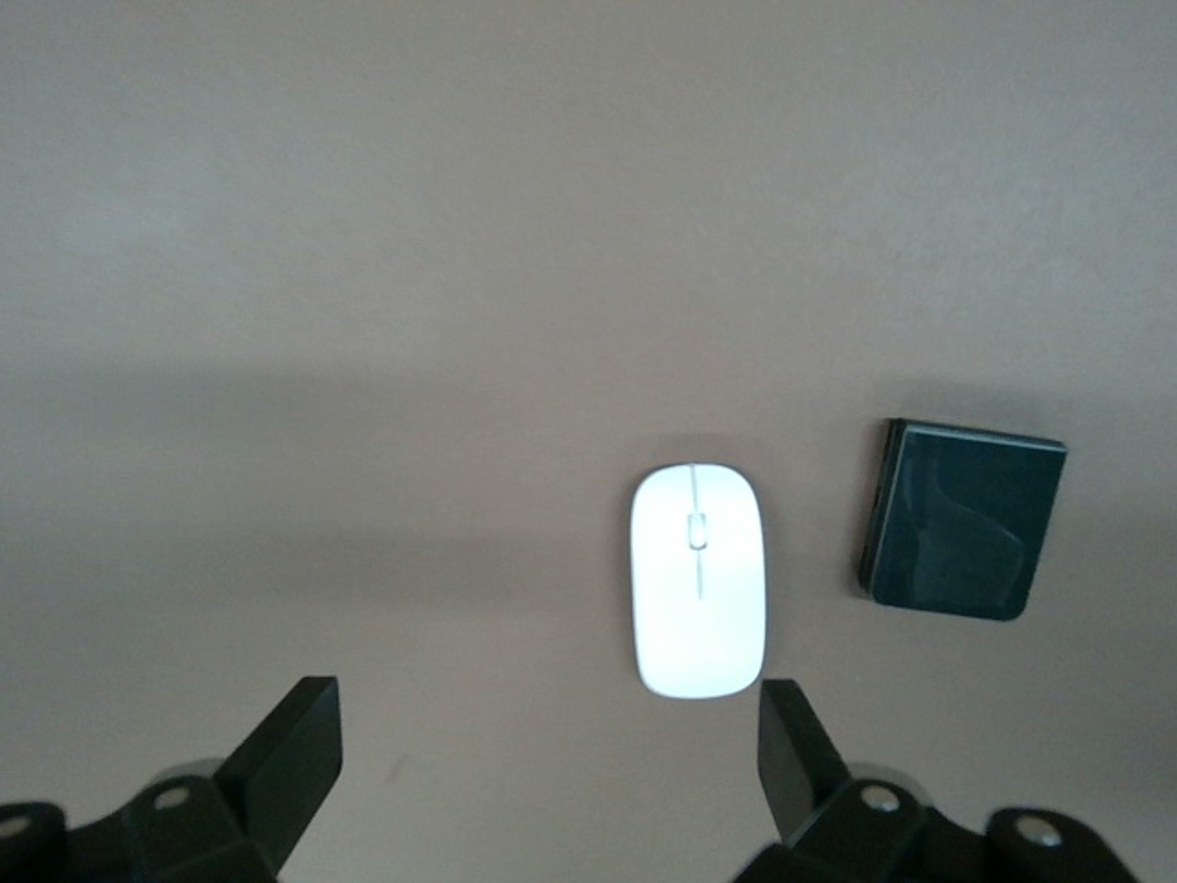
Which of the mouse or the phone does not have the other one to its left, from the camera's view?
the mouse

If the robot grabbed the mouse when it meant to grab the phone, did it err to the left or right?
left

